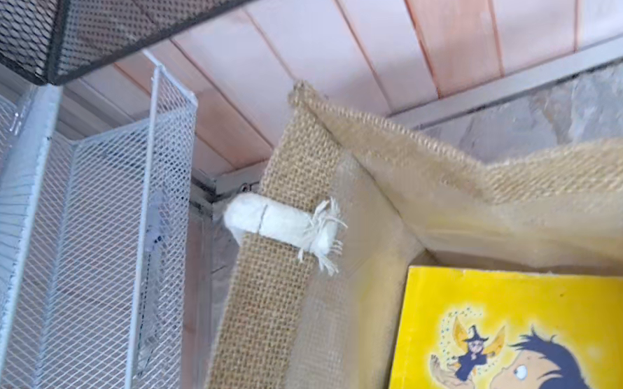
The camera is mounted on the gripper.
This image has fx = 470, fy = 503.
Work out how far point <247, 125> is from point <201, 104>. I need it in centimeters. 4.5 centimeters
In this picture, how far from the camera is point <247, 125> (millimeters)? 481 millimeters
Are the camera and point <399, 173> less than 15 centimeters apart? no
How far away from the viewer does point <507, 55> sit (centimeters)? 40.4 centimeters
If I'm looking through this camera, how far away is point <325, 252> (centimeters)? 19.6 centimeters
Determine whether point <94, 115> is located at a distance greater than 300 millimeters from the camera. yes
